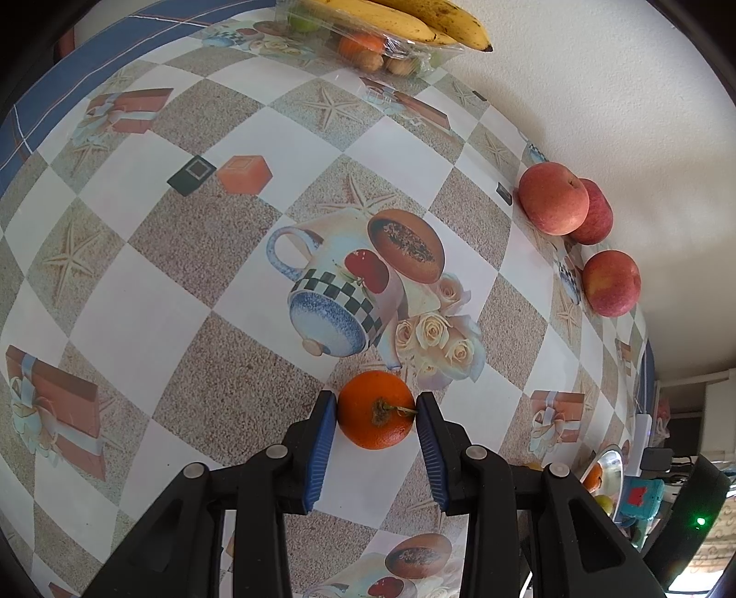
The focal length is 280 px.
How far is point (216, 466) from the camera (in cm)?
10.2
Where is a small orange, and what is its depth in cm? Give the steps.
Location: (376, 412)
Endpoints: (376, 370), (376, 449)
Size in pixels = 449 − 370 = 79 px
Real size ≈ 3.3 cm
Depth = focal length × real size ÷ size in pixels = 280 × 3.3 ÷ 79 = 11.7 cm
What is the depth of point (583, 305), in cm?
23.8
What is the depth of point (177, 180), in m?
0.110
